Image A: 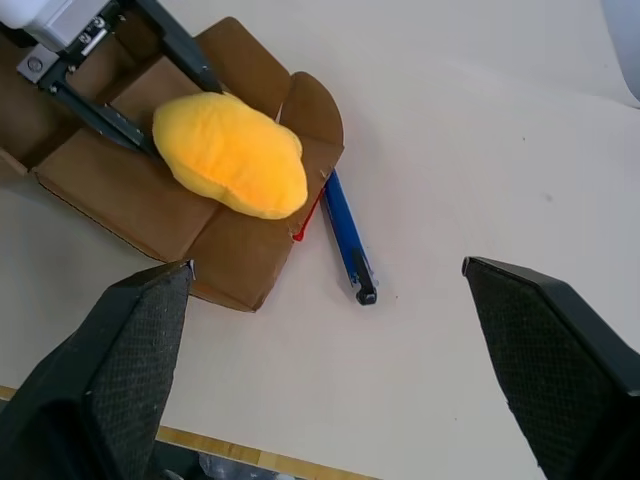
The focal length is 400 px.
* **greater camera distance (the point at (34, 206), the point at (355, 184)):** the point at (355, 184)
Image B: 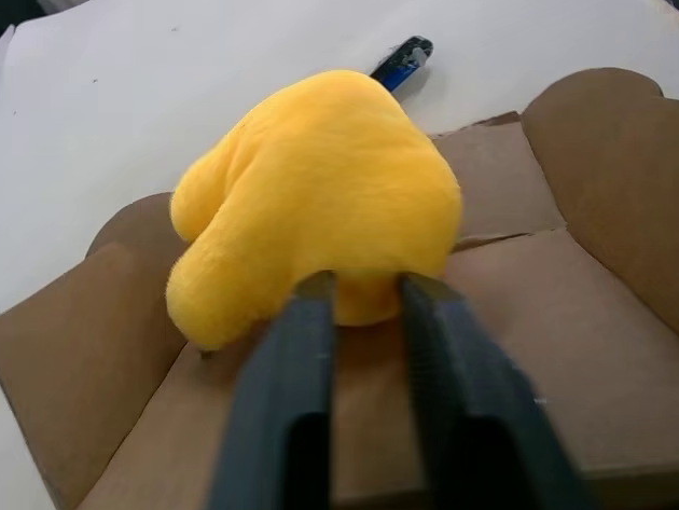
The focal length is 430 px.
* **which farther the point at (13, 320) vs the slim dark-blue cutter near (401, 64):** the slim dark-blue cutter near (401, 64)
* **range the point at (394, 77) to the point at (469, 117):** 0.04 m
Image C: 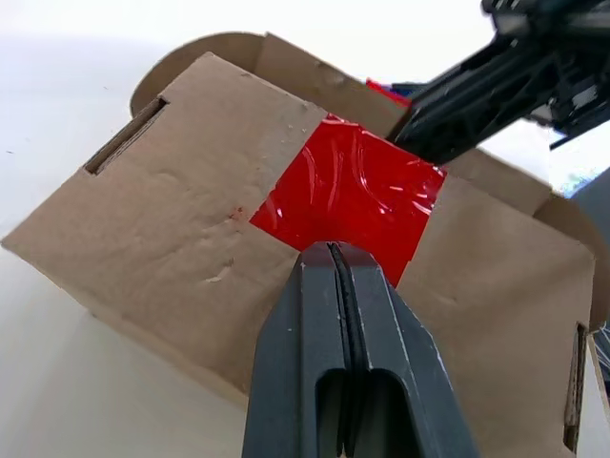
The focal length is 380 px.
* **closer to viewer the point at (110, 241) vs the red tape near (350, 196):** the point at (110, 241)
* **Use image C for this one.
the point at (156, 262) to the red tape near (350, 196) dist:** 0.06 m
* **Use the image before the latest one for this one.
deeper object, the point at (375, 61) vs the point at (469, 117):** the point at (375, 61)
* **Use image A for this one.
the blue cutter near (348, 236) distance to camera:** 0.26 m
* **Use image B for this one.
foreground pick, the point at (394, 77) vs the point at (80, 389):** the point at (80, 389)
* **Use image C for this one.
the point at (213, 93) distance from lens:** 0.13 m
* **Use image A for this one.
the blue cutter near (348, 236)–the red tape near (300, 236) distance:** 0.03 m
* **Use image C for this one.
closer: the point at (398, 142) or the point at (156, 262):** the point at (156, 262)
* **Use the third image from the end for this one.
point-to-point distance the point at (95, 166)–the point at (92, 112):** 0.03 m
